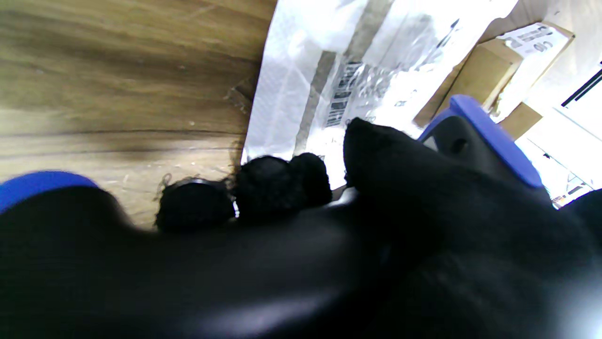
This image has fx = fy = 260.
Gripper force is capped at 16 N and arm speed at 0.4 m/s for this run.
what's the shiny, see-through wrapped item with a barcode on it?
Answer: a plastic mailer bag
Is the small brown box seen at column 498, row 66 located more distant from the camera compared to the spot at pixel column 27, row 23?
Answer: yep
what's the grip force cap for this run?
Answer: 16 N
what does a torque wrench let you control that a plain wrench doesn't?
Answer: how tightly a fastener is turned
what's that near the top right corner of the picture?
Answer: It's a brown cardboard box with a white label on it.
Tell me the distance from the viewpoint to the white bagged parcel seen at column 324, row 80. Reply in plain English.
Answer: The camera sees the white bagged parcel seen at column 324, row 80 at a depth of 122 mm.
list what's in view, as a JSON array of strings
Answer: ["wooden surface", "plastic parcel bag", "cardboard box", "black and blue gripper parts"]
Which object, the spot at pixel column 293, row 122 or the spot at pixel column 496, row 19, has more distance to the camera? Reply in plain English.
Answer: Between the spot at pixel column 293, row 122 and the spot at pixel column 496, row 19, the one lying at greater depth is the spot at pixel column 496, row 19.
